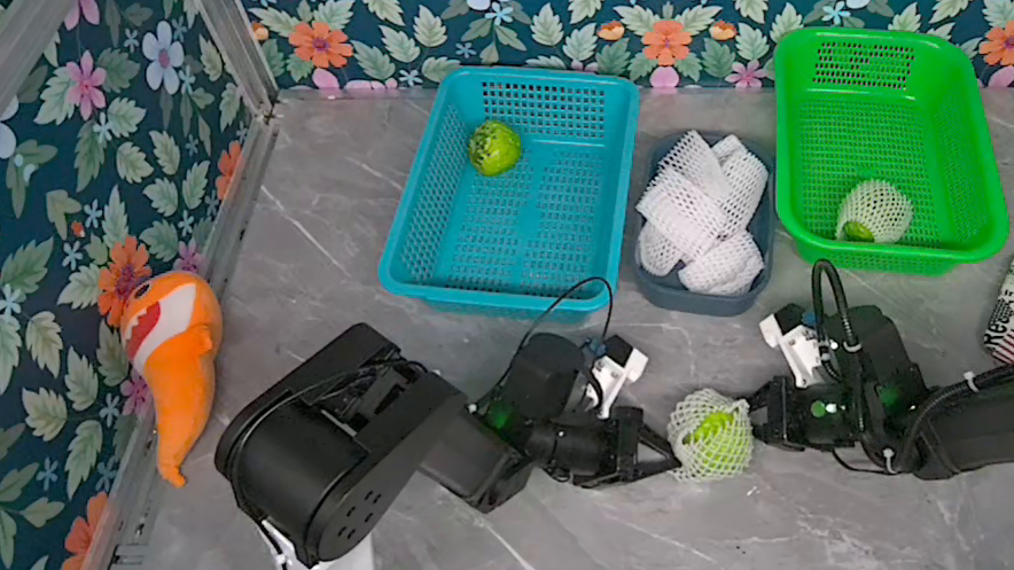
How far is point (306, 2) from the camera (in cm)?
113.6
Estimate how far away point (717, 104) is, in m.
1.220
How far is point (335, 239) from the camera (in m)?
1.071
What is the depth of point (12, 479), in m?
0.779
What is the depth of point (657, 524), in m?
0.852
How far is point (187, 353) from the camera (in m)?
0.881
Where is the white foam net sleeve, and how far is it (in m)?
(888, 212), 0.999 m
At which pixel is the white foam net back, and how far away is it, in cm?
(697, 208), 102.8 cm
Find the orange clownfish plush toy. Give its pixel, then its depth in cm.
(173, 325), 90.4 cm
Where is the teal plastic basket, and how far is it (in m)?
(551, 232), 1.066 m
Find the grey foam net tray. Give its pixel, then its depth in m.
(761, 226), 1.053 m
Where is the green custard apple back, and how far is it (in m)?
(497, 150), 1.087 m
